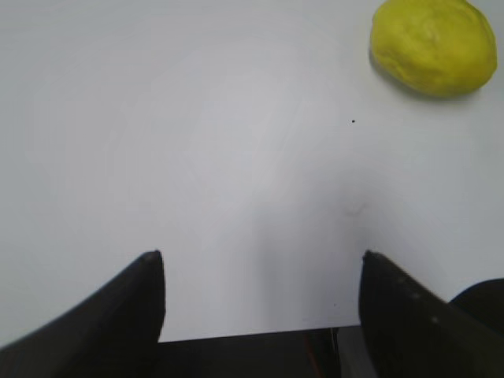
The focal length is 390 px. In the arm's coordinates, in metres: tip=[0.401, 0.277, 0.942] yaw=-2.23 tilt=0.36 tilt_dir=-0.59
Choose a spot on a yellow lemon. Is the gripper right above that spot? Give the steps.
Yellow lemon: at (435, 45)
Where the gripper would land: (263, 221)
Offset right in the image ≈ 0.104 m
Offset up in the image ≈ 0.115 m
Image right, in the arm's axes = (cos(yaw), sin(yaw)) = (cos(-2.23), sin(-2.23)) = (-0.612, -0.790)
Image up, in the arm's axes = (-sin(yaw), cos(yaw)) = (0.790, -0.612)
Move = offset right * image right + offset up * image up = 0.104 * (-0.612, -0.790) + 0.115 * (0.790, -0.612) = (0.027, -0.153) m
Target = tip + move = (0.401, 0.277) + (0.027, -0.153) = (0.428, 0.124) m
Distance to move = sqrt(0.027^2 + (-0.153)^2) = 0.155 m
Lined up (within 0.02 m)? 0.155 >= 0.02, so no
